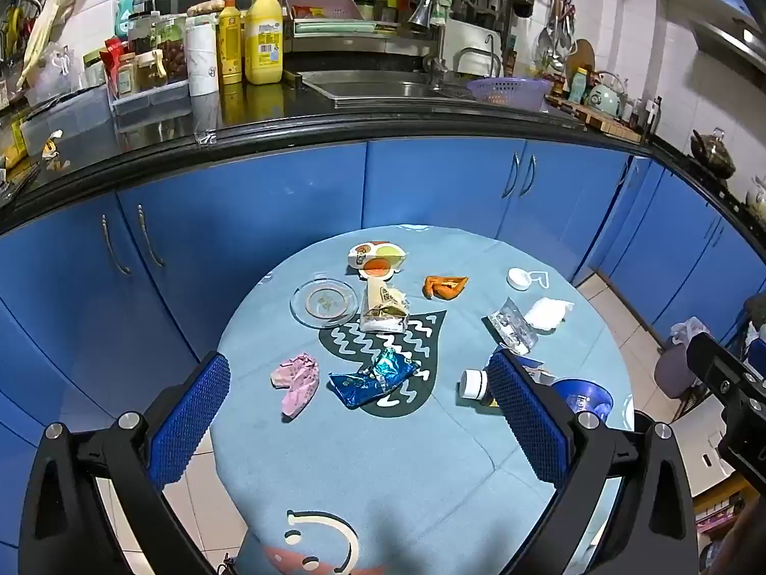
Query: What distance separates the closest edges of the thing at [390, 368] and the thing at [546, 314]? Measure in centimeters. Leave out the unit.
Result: 17
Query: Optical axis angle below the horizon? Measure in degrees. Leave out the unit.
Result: 44
